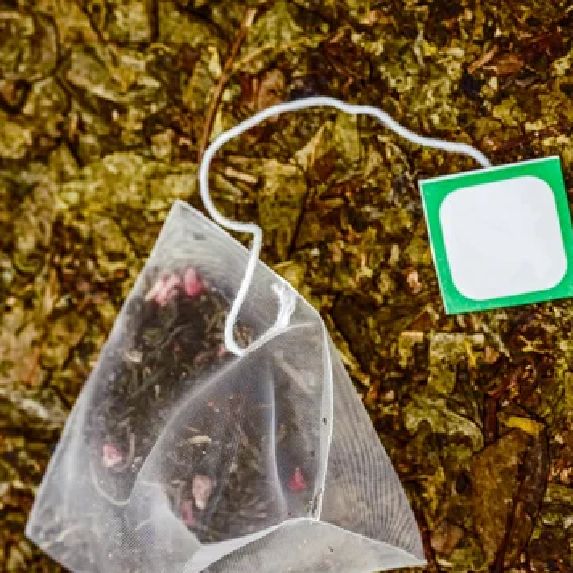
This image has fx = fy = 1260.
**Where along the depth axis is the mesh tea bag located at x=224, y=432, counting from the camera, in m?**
Close to 0.181m.

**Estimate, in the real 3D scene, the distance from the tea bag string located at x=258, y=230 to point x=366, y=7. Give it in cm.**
Straight line: 4.1cm.

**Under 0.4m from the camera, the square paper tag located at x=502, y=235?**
yes

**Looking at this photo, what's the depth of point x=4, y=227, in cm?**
Estimated at 20.1cm.

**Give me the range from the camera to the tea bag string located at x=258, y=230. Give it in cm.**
Somewhere near 19.0cm.

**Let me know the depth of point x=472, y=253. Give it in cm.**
19.6cm.

